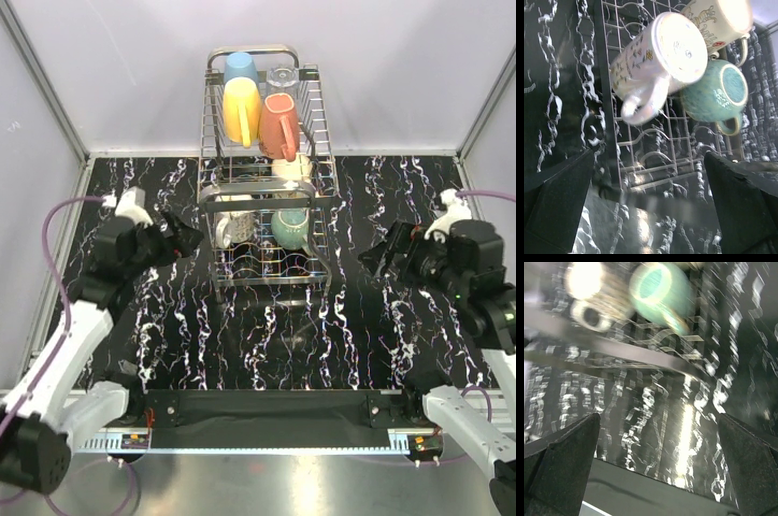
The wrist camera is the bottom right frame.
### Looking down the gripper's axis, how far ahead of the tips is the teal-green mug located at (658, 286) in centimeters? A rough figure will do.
27 cm or so.

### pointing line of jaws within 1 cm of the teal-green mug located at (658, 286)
no

